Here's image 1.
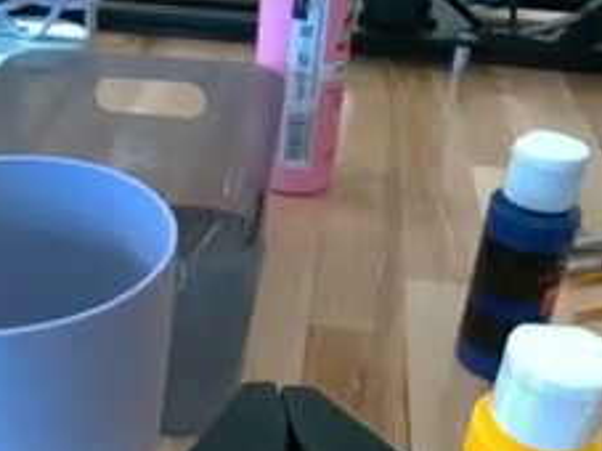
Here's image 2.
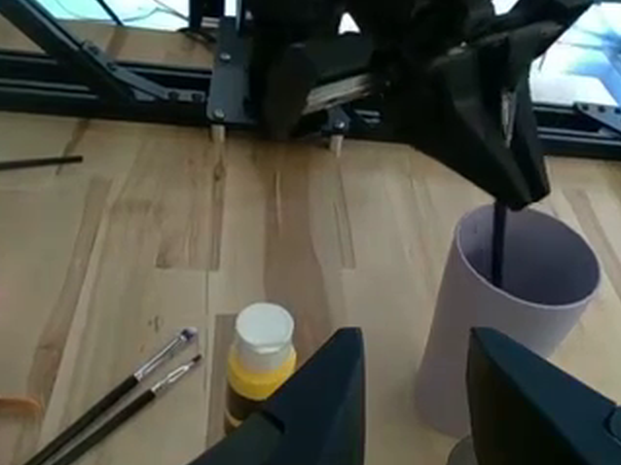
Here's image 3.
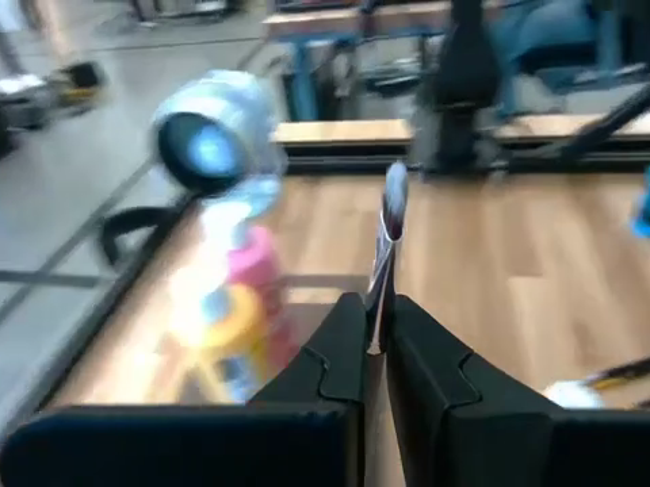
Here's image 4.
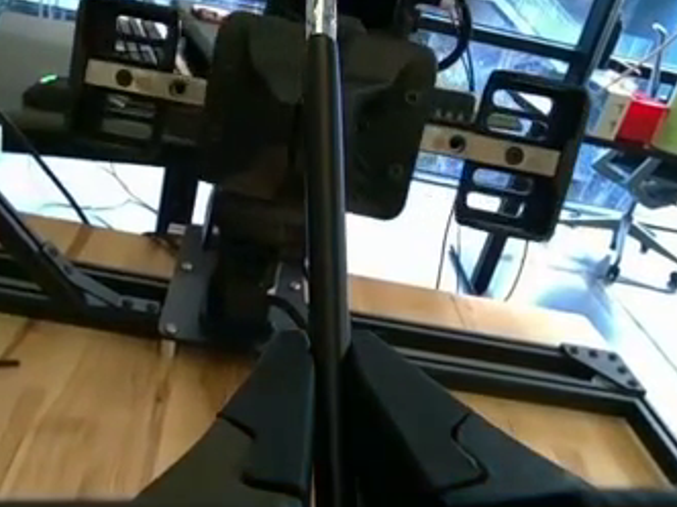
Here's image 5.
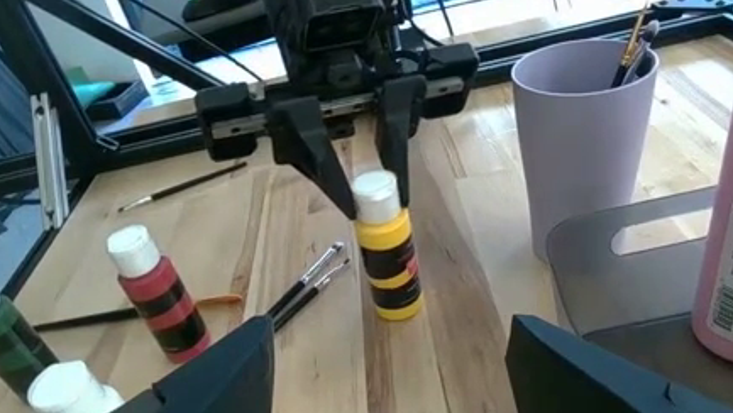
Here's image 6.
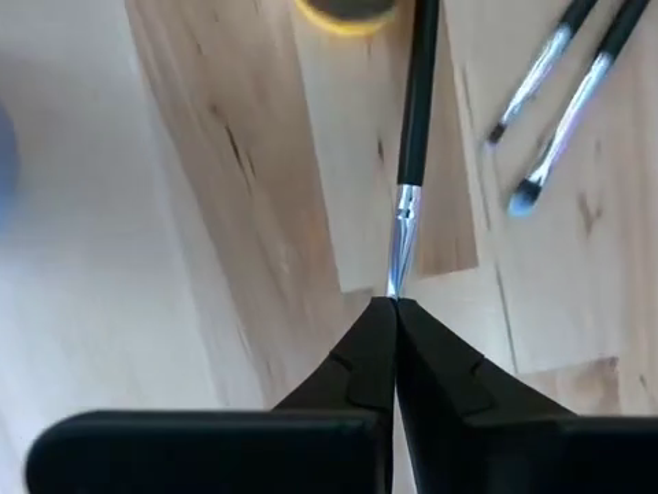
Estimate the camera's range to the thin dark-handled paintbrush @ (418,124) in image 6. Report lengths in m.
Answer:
0.124
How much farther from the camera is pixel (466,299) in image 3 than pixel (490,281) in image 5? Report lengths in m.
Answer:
0.062
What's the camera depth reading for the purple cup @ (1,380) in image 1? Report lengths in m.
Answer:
0.156
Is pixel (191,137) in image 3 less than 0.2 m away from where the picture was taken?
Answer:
No
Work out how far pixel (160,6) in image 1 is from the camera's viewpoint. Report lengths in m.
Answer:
0.763
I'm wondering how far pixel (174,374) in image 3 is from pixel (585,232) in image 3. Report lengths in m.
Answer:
0.459
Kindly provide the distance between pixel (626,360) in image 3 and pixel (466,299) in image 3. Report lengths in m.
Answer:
0.140
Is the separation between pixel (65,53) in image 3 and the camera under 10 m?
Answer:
Yes
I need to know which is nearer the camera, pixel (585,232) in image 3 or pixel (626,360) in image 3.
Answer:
pixel (626,360) in image 3
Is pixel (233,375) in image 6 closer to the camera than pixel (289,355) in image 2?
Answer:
Yes
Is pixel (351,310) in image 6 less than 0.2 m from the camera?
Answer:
Yes
